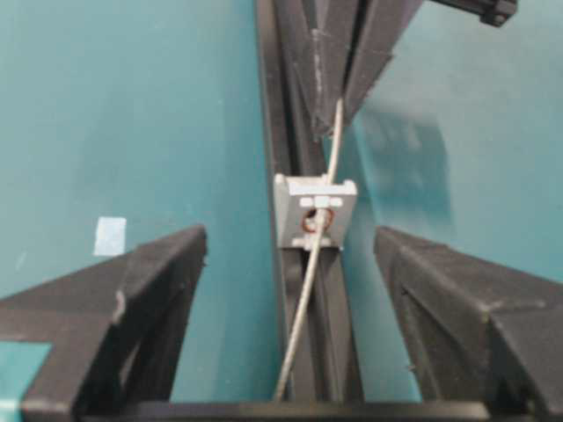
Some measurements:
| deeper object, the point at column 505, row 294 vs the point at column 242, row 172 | point at column 242, row 172 |
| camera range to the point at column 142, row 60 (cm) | 29.8 |
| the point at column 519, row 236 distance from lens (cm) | 24.5 |
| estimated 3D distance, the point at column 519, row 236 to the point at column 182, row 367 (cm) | 15.1 |
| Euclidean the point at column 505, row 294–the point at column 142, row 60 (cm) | 25.2 |
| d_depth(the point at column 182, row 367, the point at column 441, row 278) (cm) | 9.2 |
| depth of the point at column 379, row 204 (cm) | 25.0 |
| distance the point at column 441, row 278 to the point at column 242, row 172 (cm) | 16.0 |
